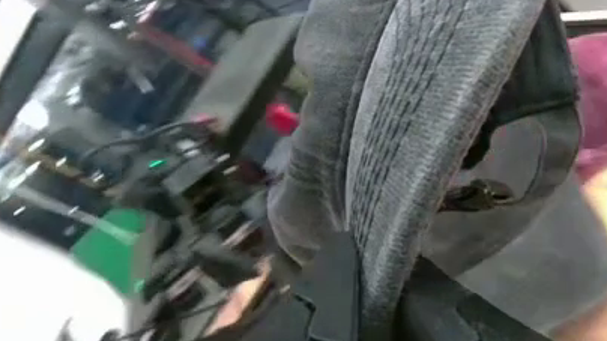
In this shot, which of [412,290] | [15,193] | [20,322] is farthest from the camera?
[15,193]

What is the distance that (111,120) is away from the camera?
3.515 metres

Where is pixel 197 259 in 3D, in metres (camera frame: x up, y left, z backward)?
(-0.084, 0.100, -0.466)

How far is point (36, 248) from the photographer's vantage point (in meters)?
3.545

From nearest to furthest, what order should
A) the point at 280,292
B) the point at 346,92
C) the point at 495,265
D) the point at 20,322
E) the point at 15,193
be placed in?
1. the point at 346,92
2. the point at 495,265
3. the point at 280,292
4. the point at 20,322
5. the point at 15,193

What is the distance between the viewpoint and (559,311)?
1.044 feet

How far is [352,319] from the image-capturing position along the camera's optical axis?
2.62 inches

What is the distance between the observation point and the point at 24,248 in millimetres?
3477

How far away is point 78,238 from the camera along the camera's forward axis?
370.5 cm

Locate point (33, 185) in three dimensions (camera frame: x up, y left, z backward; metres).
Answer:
(-0.107, 1.913, -3.524)

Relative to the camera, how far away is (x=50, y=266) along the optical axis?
3487mm

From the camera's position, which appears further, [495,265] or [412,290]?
[495,265]

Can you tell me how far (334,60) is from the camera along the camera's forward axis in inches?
5.05

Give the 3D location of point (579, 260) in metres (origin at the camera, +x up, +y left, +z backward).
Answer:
(-0.064, -0.195, -0.335)

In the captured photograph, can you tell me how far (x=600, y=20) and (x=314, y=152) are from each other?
0.445 metres

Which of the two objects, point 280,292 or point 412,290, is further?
point 280,292

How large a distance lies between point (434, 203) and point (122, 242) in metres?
3.744

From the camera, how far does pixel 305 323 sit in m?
0.065

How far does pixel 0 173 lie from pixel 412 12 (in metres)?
3.977

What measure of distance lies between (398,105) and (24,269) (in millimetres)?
3825

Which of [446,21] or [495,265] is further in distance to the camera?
[495,265]

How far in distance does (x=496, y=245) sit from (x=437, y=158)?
1.064ft

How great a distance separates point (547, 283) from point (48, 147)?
370.7 centimetres
